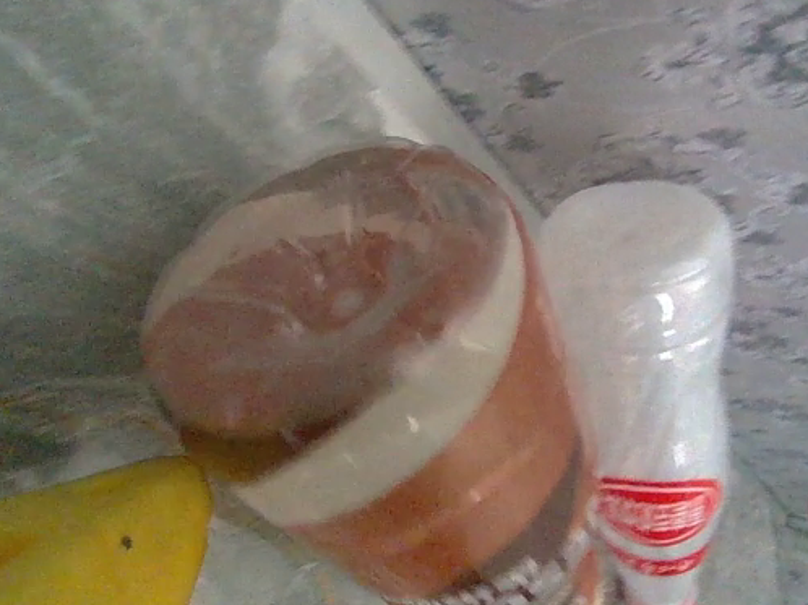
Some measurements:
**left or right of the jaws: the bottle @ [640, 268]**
I'm going with right.

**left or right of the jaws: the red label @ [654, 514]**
I'm going with right.

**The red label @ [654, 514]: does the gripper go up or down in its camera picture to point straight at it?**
It has to go down to point at the red label @ [654, 514].

